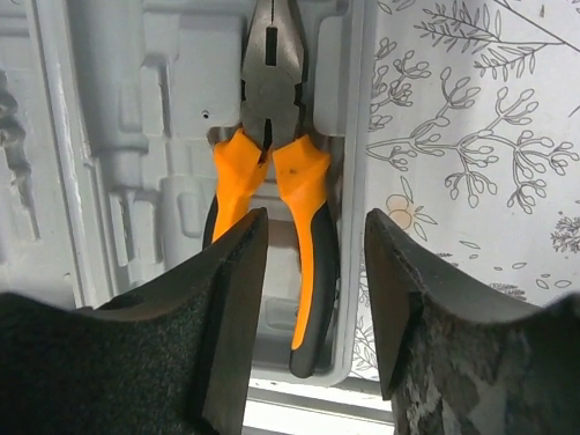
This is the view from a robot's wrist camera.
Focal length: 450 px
aim check on the orange-handled pliers near <273, 73>, tolerance 0.05 m
Options: Yes | No
Yes
Determine the axial distance between the fingertips and the orange-handled pliers near <273, 73>.
Options: 0.03 m | 0.05 m
0.05 m
